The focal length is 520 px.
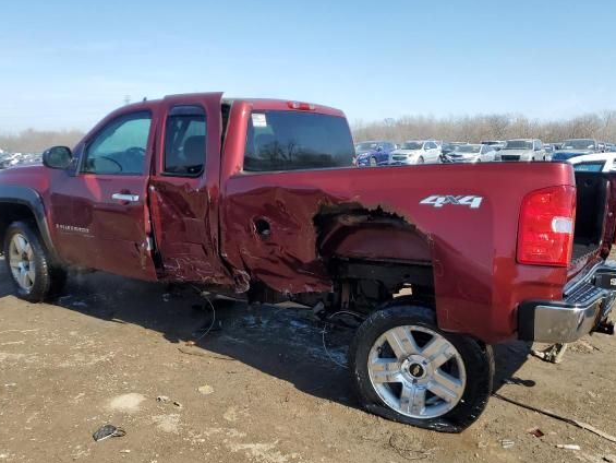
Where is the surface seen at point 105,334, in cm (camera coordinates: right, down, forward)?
(-187, 95, 475)

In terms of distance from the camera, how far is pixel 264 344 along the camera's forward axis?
4512 mm

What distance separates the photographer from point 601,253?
155 inches

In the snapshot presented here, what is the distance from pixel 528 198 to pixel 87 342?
12.5 feet

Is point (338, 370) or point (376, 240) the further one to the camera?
point (338, 370)

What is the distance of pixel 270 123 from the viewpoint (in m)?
4.08

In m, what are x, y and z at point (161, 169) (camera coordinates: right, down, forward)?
(-1.17, -0.49, 4.16)

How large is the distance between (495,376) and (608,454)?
1.06m

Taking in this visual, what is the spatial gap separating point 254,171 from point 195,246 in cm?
75

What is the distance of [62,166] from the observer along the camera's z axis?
16.0 ft

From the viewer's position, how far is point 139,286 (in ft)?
20.7

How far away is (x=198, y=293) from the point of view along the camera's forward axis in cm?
453

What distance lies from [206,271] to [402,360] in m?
1.71

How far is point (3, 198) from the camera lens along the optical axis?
551cm

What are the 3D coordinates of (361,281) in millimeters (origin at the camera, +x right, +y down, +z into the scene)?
(380, 353, 3650)

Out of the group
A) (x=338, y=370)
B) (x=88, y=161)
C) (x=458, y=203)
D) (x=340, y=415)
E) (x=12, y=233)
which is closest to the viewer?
(x=458, y=203)

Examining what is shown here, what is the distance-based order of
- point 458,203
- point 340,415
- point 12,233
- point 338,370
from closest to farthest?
point 458,203 → point 340,415 → point 338,370 → point 12,233

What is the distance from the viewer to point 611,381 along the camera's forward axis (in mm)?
3756

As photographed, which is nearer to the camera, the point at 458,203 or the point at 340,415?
the point at 458,203

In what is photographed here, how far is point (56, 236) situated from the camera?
5.09m

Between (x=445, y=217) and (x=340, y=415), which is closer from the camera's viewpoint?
(x=445, y=217)

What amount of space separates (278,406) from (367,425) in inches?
24.4

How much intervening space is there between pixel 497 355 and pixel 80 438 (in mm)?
3152
